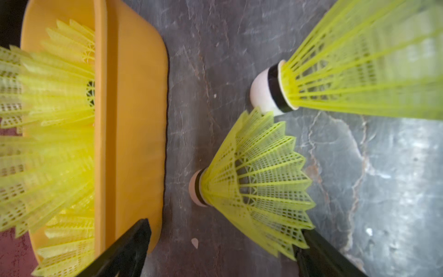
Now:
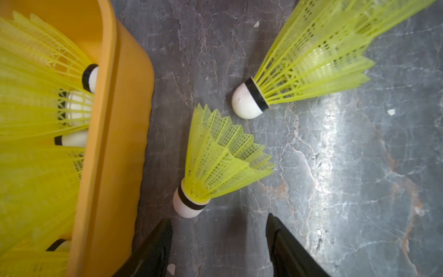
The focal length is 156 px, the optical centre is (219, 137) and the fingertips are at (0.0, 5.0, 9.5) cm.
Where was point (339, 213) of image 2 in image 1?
[408, 209]
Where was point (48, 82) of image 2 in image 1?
[77, 74]
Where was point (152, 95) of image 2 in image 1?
[167, 75]
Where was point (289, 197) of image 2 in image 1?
[323, 182]
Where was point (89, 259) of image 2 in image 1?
[114, 226]
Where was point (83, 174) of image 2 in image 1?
[95, 151]
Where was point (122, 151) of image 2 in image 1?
[135, 130]
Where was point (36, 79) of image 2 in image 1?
[67, 73]
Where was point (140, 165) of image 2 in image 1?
[161, 145]
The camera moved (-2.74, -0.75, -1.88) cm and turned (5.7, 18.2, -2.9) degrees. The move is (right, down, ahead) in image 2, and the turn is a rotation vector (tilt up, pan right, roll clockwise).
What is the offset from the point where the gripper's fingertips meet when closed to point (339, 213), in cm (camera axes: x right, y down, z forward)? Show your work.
Same point in image 1: (408, 209)
Lens distortion: small
Without the rotation = (408, 209) rotated by (-5.7, -18.2, 2.9) degrees = (320, 214)
Parallax in x = 320 − 339 = -19 px
Pixels from centre = 320 − 219 = 101 px
Depth = (focal length × move right − pixels from centre × move ahead) / parallax = (156 × (-2.74) − 101 × (-1.88)) / (-19) = (-427.44 − (-189.88)) / (-19) = -237.56 / (-19) = 12.5 cm
Right of the camera ≈ 9.7 cm
Down from the camera ≈ 5.7 cm
Offset = (right, down, depth) − fingertips = (9.7, 5.7, 12.5) − (0.0, 5.0, 9.5) = (9.7, 0.7, 3.0) cm
Would the fingertips close on that exact spot? no
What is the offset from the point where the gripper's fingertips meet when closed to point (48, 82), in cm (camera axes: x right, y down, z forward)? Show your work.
Same point in image 1: (77, 74)
Lens distortion: small
Without the rotation = (77, 74) rotated by (-5.7, -18.2, 2.9) degrees = (-38, 55)
Parallax in x = -38 − 48 = -86 px
Pixels from centre = -38 − 219 = -257 px
Depth = (focal length × move right − pixels from centre × move ahead) / parallax = (156 × (-2.74) − (-257) × (-1.88)) / (-86) = (-427.44 − 483.16) / (-86) = -910.6 / (-86) = 10.6 cm
Right of the camera ≈ -11.7 cm
Down from the camera ≈ -3.5 cm
Offset = (right, down, depth) − fingertips = (-11.7, -3.5, 10.6) − (0.0, 5.0, 9.5) = (-11.7, -8.5, 1.1) cm
Would the fingertips close on that exact spot? no
